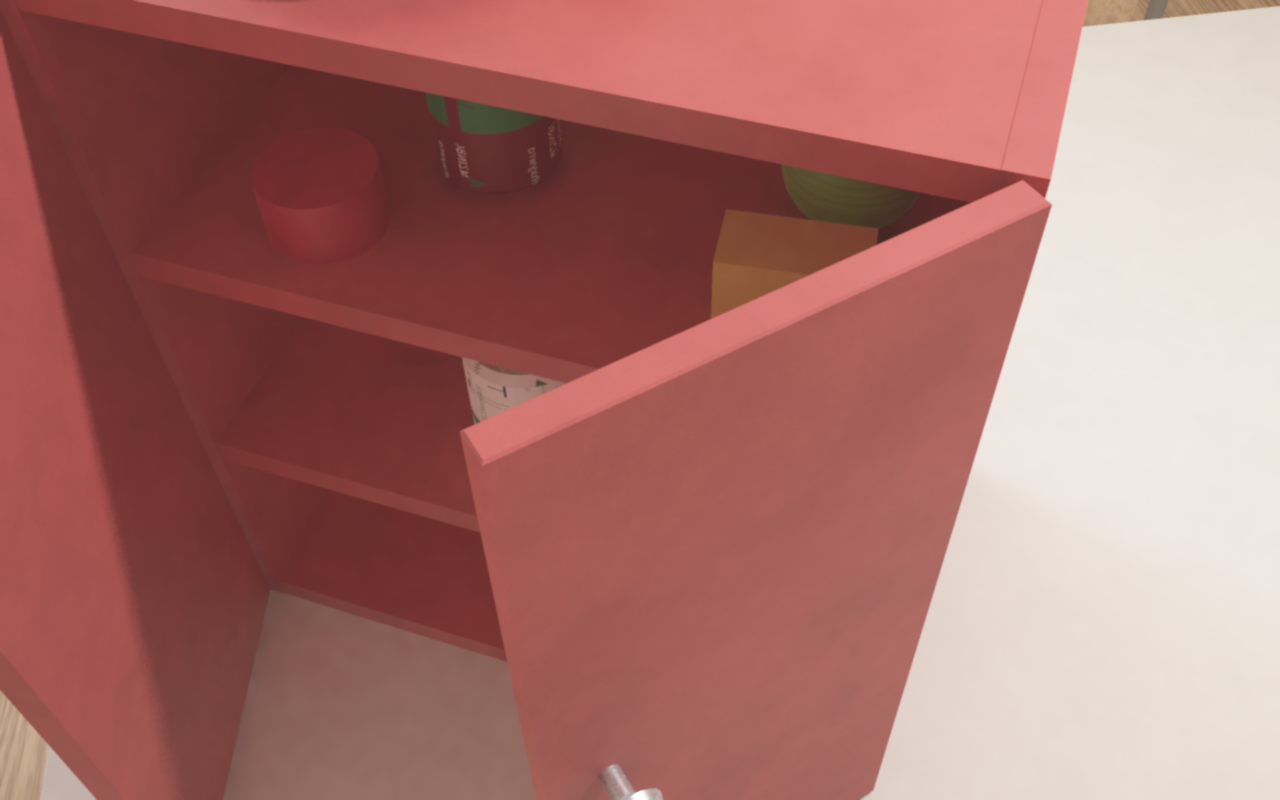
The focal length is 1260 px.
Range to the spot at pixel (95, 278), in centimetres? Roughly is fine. 59 centimetres.
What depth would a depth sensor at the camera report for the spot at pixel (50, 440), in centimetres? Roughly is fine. 55 centimetres.
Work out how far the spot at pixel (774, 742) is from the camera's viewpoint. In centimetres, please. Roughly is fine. 61 centimetres.
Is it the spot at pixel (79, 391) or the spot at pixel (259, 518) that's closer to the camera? The spot at pixel (79, 391).
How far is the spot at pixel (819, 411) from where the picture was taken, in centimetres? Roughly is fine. 41 centimetres.
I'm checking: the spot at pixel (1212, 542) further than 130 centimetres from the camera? Nope.
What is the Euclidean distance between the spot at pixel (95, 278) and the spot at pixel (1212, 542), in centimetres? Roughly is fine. 72 centimetres.
